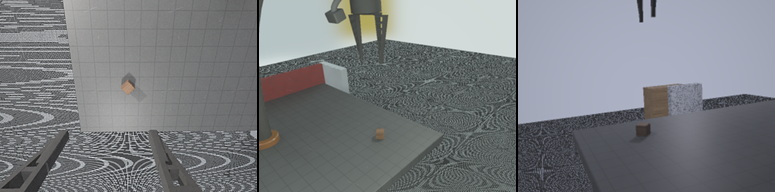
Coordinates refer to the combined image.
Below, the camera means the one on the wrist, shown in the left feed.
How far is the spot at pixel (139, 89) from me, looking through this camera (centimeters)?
40.7 cm
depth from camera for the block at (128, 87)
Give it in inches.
14.8 in
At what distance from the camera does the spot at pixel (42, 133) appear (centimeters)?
142.3 cm
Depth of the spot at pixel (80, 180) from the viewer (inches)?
65.2 in
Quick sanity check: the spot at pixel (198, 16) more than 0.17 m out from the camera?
Yep
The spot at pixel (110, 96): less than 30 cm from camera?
Nope
